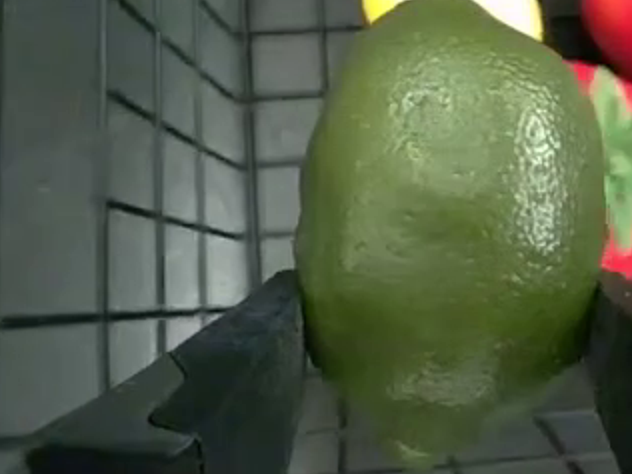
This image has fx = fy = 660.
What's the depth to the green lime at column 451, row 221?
About 3.7 inches from the camera.
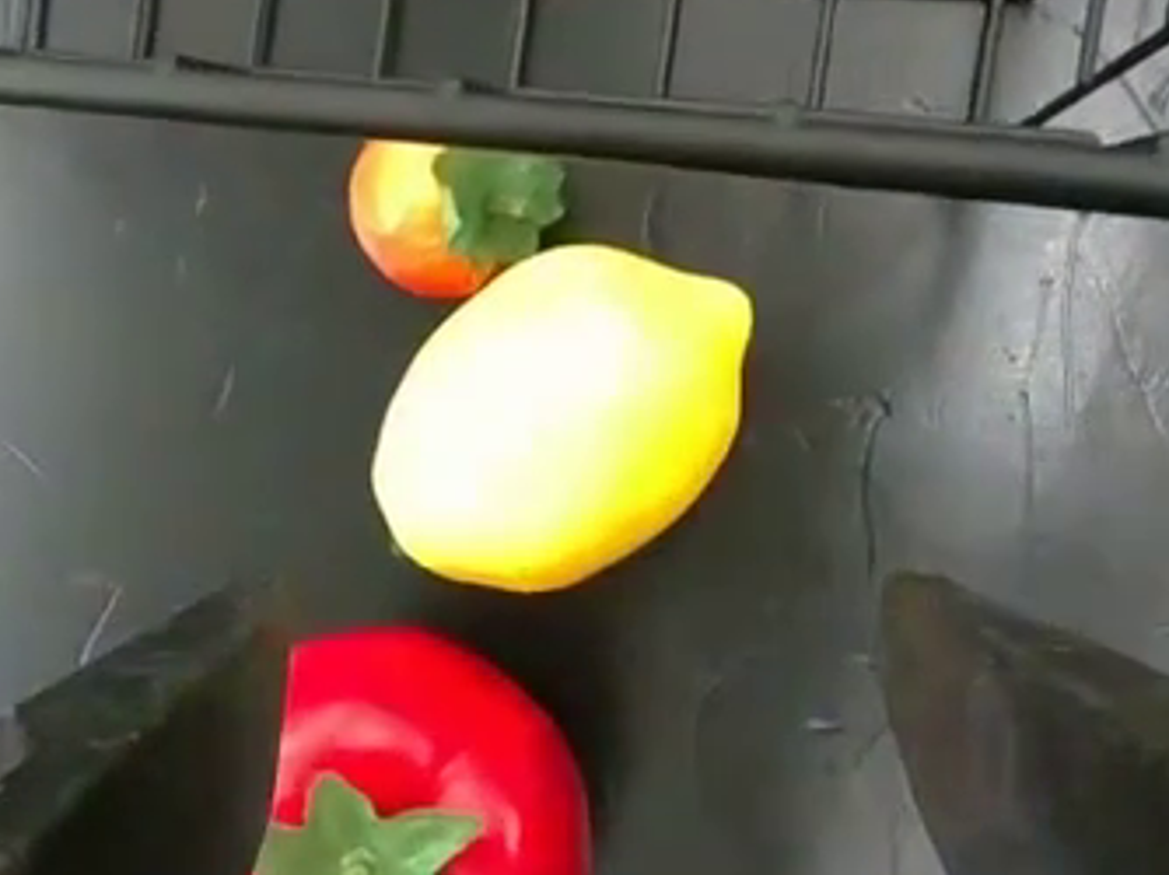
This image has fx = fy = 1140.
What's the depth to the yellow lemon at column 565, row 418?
About 6.8 inches from the camera.
